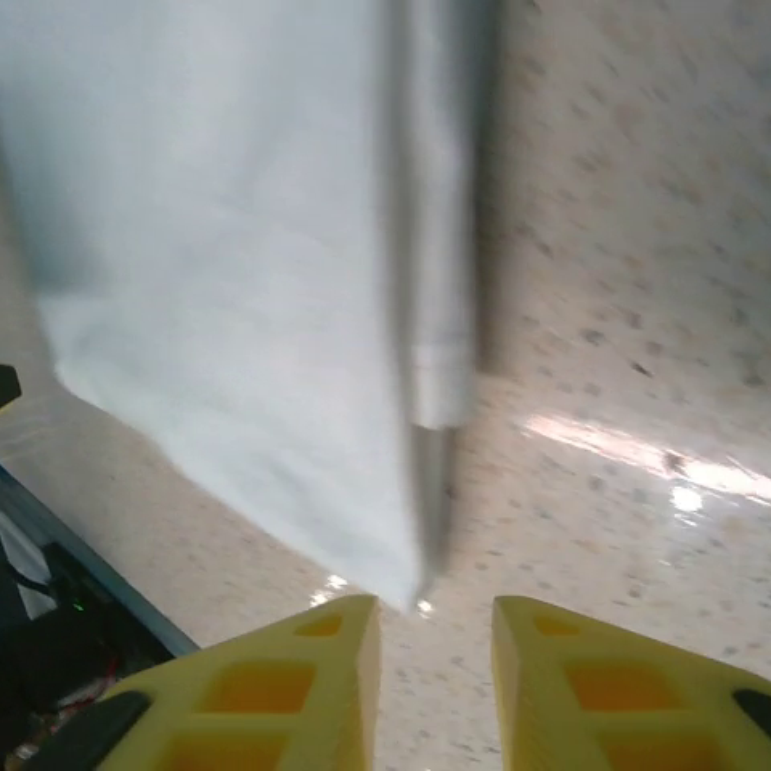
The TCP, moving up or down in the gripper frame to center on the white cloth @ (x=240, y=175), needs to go 5.1 cm up.
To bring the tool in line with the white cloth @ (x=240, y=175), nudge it left.
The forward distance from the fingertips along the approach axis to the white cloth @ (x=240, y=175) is 10.1 cm.
